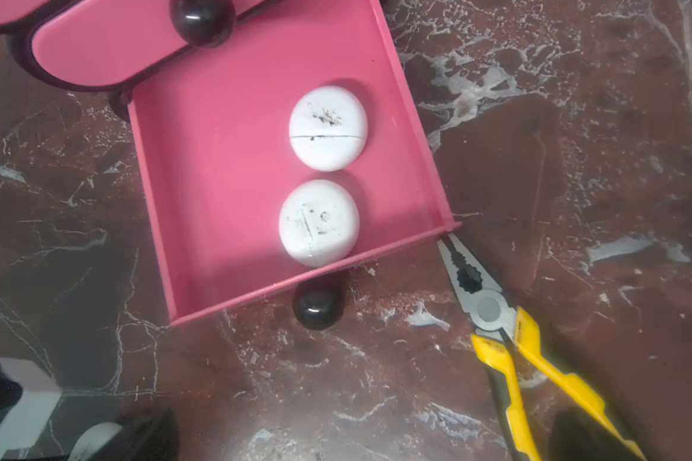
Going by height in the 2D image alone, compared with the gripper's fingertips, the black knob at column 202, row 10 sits higher.
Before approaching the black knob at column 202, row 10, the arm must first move 0.08m left and 0.08m up.
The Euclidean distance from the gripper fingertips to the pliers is 0.14m.
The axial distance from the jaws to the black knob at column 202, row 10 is 0.14m.
